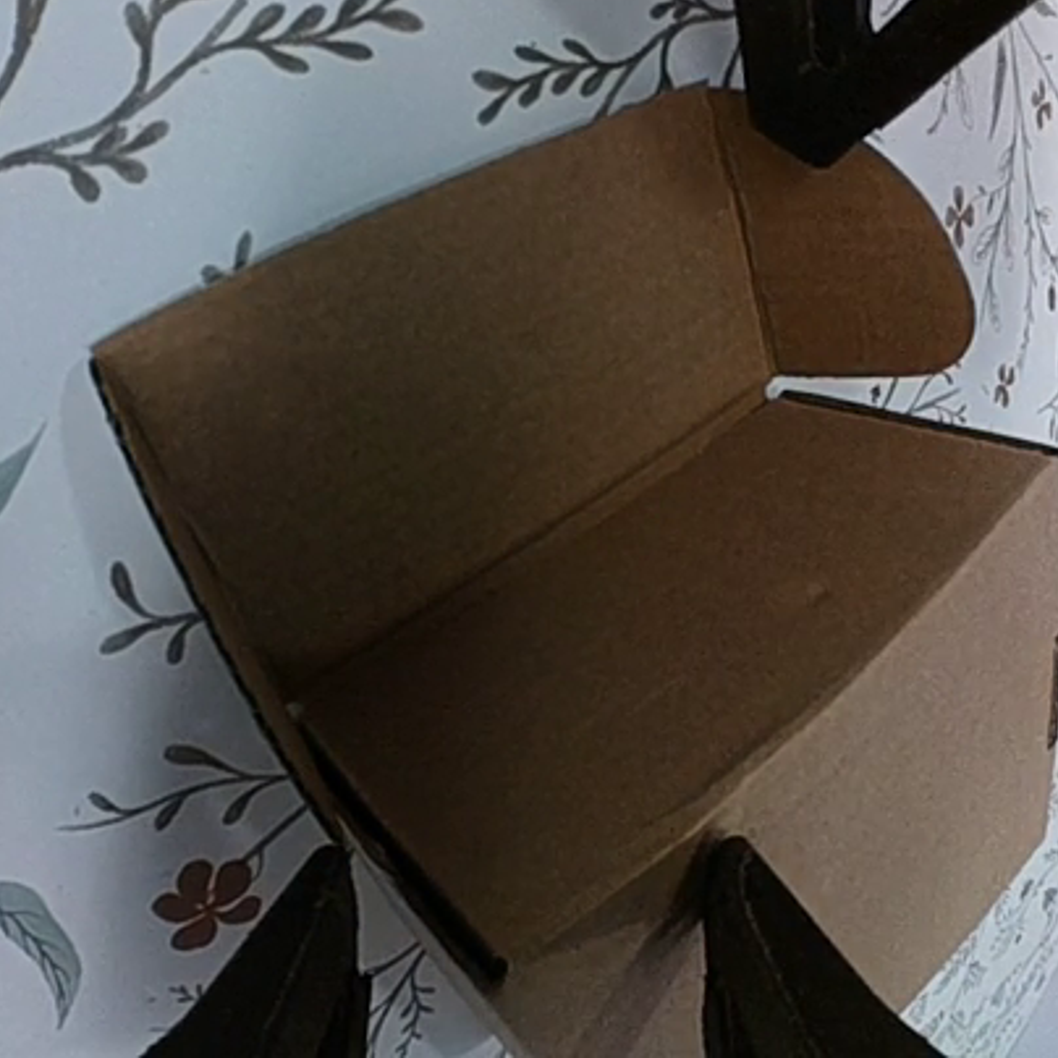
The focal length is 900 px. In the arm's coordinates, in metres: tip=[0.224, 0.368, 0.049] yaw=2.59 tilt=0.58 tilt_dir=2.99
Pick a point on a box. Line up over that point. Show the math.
Box: at (569, 606)
Going straight down, the gripper lands at: (527, 885)
Gap right in the image ≈ 0.024 m
Gap up in the image ≈ 0.020 m
Image right, in the arm's axes = (cos(yaw), sin(yaw)) = (cos(2.59), sin(2.59)) = (-0.852, 0.524)
Image up, in the arm's axes = (-sin(yaw), cos(yaw)) = (-0.524, -0.852)
Move = gap right × image right + gap up × image up = 0.024 × (-0.852, 0.524) + 0.020 × (-0.524, -0.852) = (-0.031, -0.004) m
Target = tip + move = (0.224, 0.368) + (-0.031, -0.004) = (0.193, 0.364) m
Distance to move = √((-0.031)² + (-0.004)²) = 0.031 m
Lined up before the move (within 0.02 m)? 0.031 ≥ 0.02, so no
